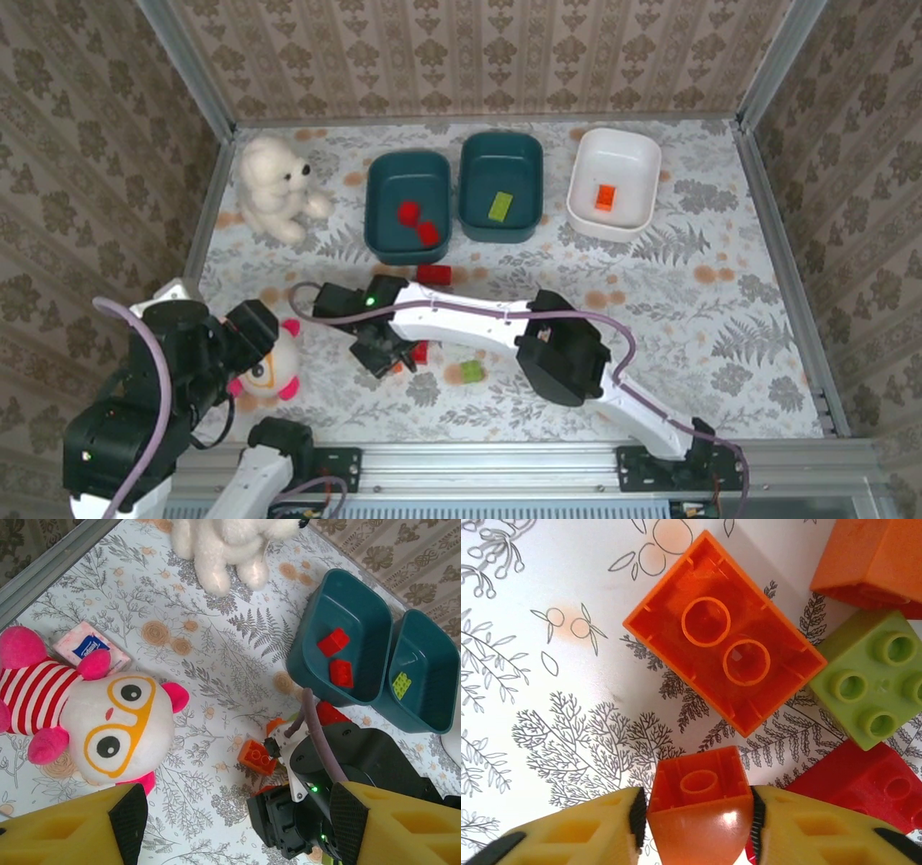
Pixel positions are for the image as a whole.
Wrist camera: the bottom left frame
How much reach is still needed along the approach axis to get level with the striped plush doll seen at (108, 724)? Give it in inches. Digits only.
6.3
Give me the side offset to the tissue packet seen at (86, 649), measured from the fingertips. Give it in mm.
left by 178
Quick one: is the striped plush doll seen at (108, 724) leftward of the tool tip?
Yes.
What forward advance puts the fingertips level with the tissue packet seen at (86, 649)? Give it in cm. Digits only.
25.3
